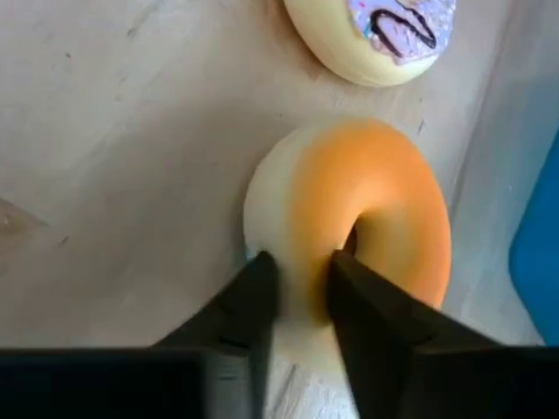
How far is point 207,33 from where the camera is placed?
11.8cm

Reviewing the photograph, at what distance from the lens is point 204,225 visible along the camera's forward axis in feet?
0.37

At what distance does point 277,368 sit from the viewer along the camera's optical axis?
12.6cm

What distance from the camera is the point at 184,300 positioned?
10.9cm

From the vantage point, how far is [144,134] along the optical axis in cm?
10.5

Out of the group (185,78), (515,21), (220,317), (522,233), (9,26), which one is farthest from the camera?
(515,21)

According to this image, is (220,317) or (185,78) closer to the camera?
(220,317)

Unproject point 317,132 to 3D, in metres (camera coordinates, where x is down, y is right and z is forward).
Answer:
(-0.023, 0.011, 0.113)

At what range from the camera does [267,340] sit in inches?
3.16

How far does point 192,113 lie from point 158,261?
45 mm

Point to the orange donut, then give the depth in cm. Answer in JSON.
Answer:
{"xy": [369, 227], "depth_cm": 12.4}

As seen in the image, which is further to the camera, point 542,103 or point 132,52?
point 542,103

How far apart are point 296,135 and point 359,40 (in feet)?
0.13

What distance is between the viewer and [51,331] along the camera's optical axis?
0.09 metres

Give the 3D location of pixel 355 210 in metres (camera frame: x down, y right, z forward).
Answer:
(0.000, 0.022, 0.112)

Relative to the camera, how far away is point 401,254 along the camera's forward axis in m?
0.12

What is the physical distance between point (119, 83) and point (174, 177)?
29 mm

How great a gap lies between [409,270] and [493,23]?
0.640ft
